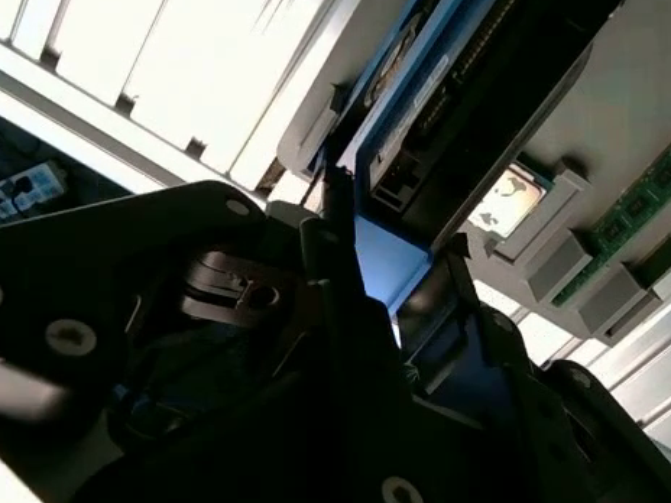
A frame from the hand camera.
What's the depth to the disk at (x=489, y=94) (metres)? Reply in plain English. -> I'd say 0.113 metres.
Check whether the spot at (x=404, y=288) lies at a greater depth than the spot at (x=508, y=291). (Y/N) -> N.
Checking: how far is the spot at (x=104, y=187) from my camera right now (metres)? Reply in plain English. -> The depth is 1.199 metres.
